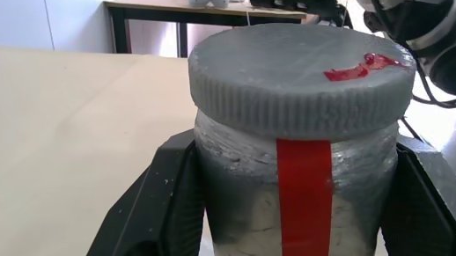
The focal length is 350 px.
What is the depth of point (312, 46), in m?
0.082
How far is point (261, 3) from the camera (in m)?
0.151
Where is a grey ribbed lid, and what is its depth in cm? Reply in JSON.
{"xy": [260, 82], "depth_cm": 6.2}
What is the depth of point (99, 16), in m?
1.084
